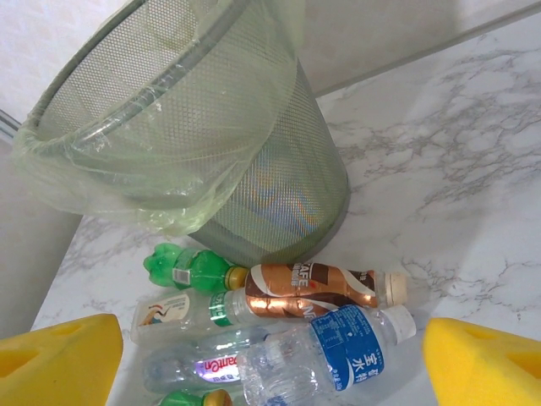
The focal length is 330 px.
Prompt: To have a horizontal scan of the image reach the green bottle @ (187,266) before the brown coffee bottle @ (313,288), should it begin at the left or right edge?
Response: left

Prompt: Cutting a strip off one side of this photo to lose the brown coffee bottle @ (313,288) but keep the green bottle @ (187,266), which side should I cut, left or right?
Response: right

